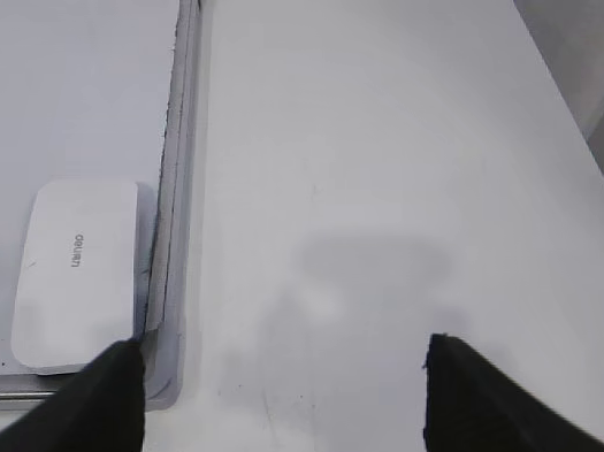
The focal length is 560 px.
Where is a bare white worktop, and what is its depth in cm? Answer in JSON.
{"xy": [377, 173], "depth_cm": 42.7}
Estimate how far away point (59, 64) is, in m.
0.47
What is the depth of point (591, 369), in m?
0.34
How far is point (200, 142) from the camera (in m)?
0.43
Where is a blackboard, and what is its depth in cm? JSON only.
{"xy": [35, 92], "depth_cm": 44.8}
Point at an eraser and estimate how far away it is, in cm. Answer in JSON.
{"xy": [77, 273], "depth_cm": 31.0}
